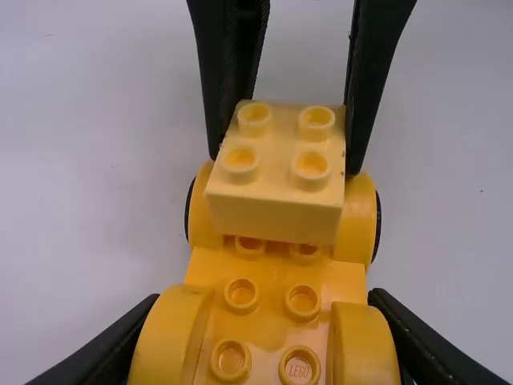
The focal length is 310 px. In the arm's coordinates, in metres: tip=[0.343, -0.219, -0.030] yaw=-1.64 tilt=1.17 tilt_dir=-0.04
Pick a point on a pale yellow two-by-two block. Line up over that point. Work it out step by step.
Pale yellow two-by-two block: at (274, 204)
Going straight down, the gripper lands at: (265, 309)
Offset right in the image: about 0.004 m
Offset up in the image: about 0.010 m
Image right, in the arm's axes = (cos(yaw), sin(yaw)) = (cos(-1.64), sin(-1.64)) = (-0.069, -0.998)
Image up, in the arm's axes = (-sin(yaw), cos(yaw)) = (0.998, -0.069)
Move = offset right * image right + offset up * image up = 0.004 * (-0.069, -0.998) + 0.010 * (0.998, -0.069) = (0.010, -0.005) m
Target = tip + move = (0.343, -0.219) + (0.010, -0.005) = (0.353, -0.224) m
Length of the move = sqrt(0.010^2 + (-0.005)^2) = 0.011 m
Lined up already (within 0.02 m)? 0.011 < 0.02, so yes
